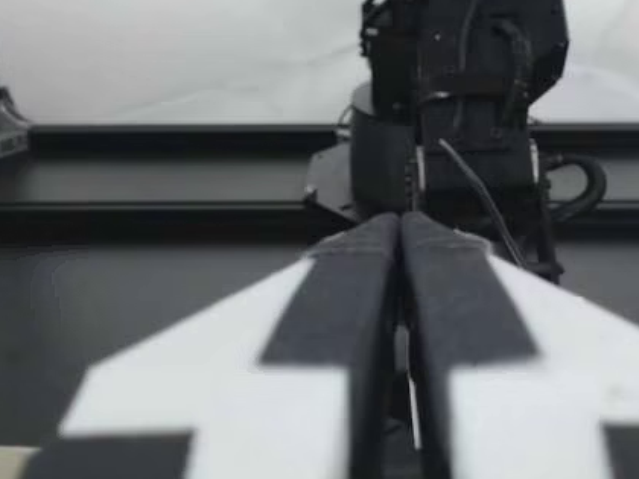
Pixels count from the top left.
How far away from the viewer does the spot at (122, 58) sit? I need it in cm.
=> 98.3
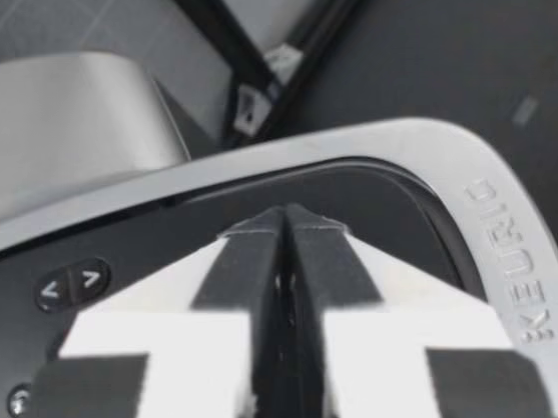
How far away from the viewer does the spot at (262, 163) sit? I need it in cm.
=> 17.7
